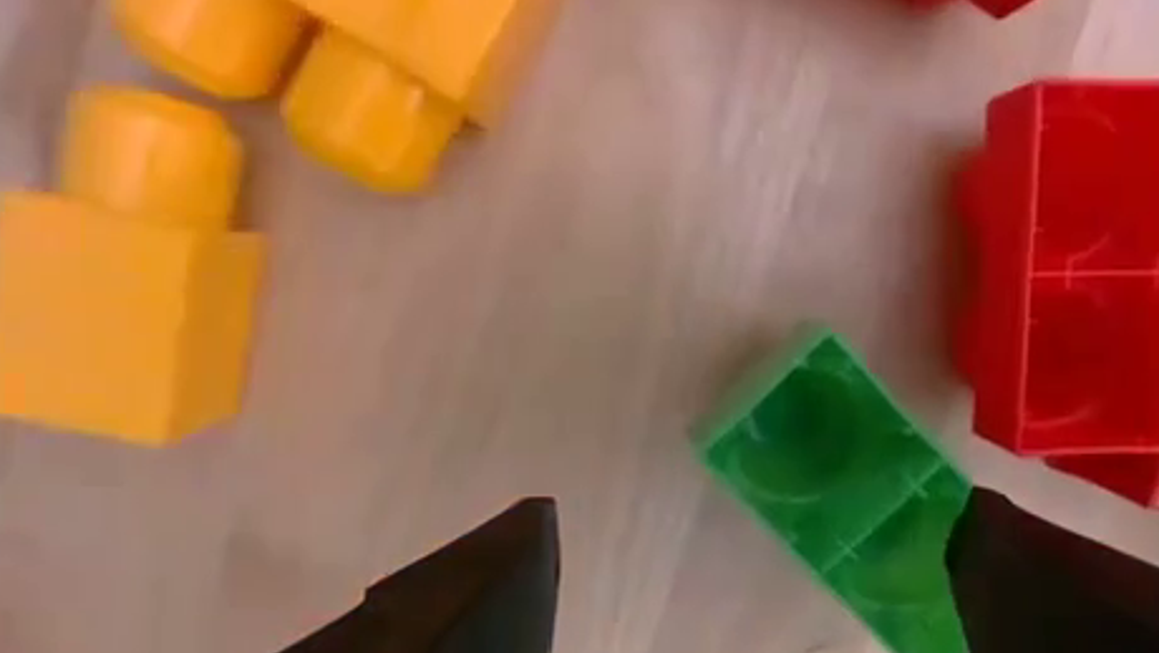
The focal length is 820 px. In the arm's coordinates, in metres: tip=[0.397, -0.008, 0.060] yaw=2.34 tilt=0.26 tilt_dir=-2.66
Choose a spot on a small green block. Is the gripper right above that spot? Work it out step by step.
Small green block: at (835, 497)
Spot straight below the gripper: (710, 457)
Offset right in the picture ≈ 0.022 m
Offset up in the picture ≈ -0.006 m
Picture right, in the arm's axes = (cos(yaw), sin(yaw)) = (cos(2.34), sin(2.34)) = (-0.696, 0.718)
Picture up, in the arm's axes = (-sin(yaw), cos(yaw)) = (-0.718, -0.696)
Move = offset right · picture right + offset up · picture up = 0.022 · (-0.696, 0.718) + (-0.006) · (-0.718, -0.696) = (-0.011, 0.020) m
Goal = tip + move = (0.397, -0.008) + (-0.011, 0.020) = (0.386, 0.012) m
Length of the move = √((-0.011)² + 0.020²) = 0.023 m
Lined up (within 0.02 m)? 0.023 ≥ 0.02, so no
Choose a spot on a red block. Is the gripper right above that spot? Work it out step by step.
Red block: at (1099, 271)
Spot straight below the gripper: (710, 457)
Offset right in the picture ≈ 0.069 m
Offset up in the picture ≈ 0.035 m
Picture right, in the arm's axes = (cos(yaw), sin(yaw)) = (cos(2.34), sin(2.34)) = (-0.696, 0.718)
Picture up, in the arm's axes = (-sin(yaw), cos(yaw)) = (-0.718, -0.696)
Move = offset right · picture right + offset up · picture up = 0.069 · (-0.696, 0.718) + 0.035 · (-0.718, -0.696) = (-0.073, 0.025) m
Goal = tip + move = (0.397, -0.008) + (-0.073, 0.025) = (0.324, 0.017) m
Length of the move = √((-0.073)² + 0.025²) = 0.077 m
Lined up (within 0.02 m)? 0.077 ≥ 0.02, so no
